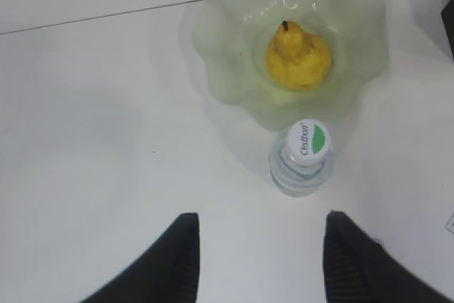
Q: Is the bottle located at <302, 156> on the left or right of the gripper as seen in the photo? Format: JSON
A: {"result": "right"}
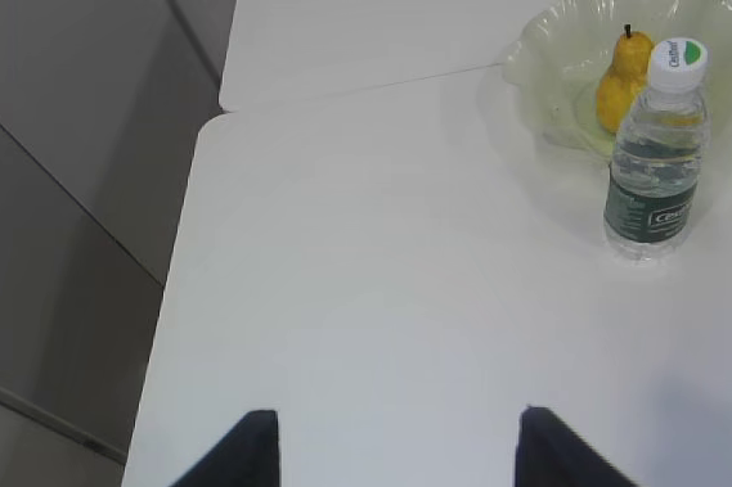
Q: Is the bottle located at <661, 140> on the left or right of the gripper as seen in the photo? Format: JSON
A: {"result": "right"}
